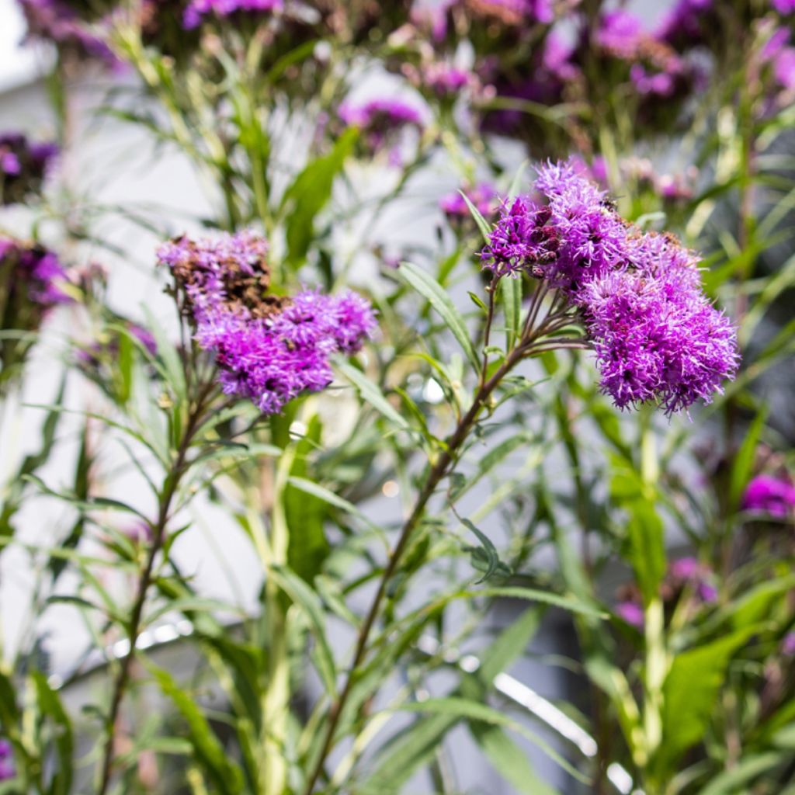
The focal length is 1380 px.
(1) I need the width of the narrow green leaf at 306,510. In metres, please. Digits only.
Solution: 0.017
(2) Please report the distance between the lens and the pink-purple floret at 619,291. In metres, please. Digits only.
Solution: 0.407
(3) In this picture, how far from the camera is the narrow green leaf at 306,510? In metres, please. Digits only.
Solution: 0.573
